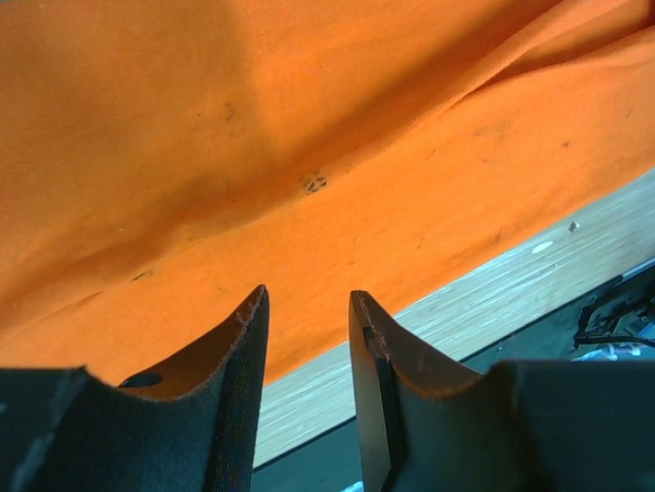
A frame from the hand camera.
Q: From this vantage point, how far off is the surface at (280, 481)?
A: Around 13.6 in
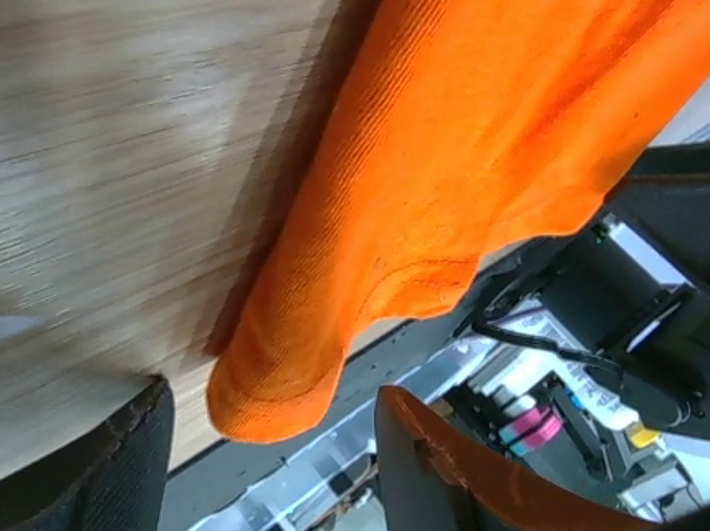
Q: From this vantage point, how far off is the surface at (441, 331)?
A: Around 15.3 in
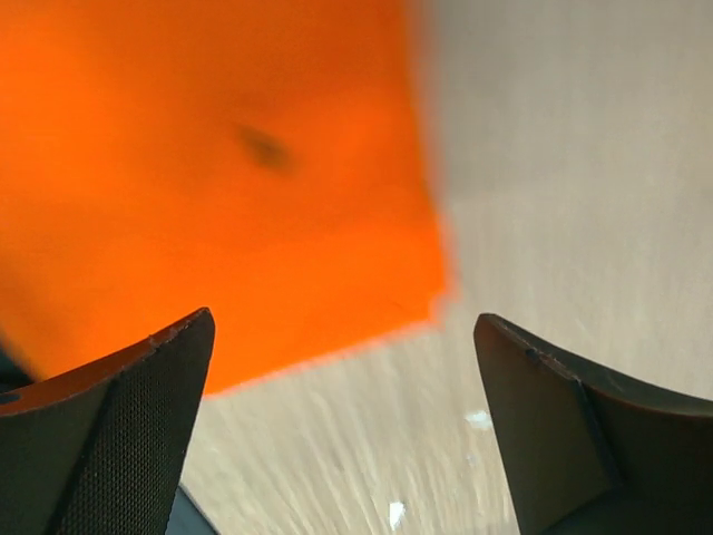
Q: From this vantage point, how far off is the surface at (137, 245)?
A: Around 8.6 in
